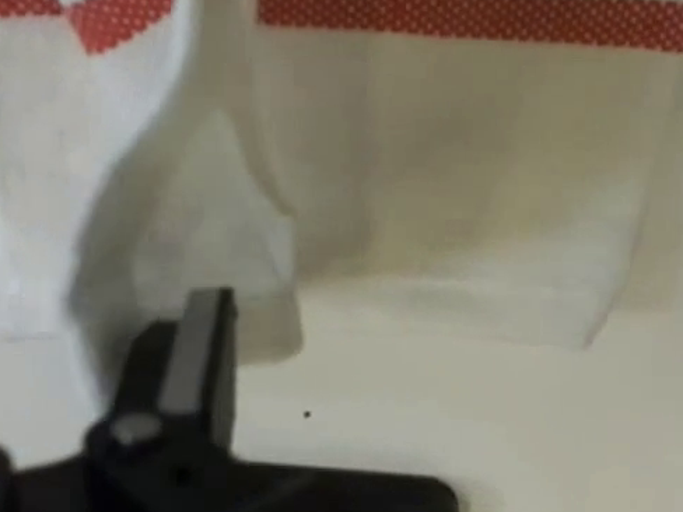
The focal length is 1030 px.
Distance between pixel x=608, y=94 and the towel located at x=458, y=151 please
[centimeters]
3.2 centimeters
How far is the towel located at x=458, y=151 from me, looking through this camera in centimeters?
21.0 centimeters
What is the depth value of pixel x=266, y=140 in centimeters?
20.6 centimeters
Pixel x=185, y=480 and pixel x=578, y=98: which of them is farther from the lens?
pixel x=578, y=98
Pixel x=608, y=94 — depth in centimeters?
20.3 centimeters
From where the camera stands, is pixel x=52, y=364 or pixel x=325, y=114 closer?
pixel x=325, y=114
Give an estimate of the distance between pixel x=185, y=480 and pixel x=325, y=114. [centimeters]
10.9 centimeters
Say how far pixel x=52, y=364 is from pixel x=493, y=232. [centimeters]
10.8 centimeters
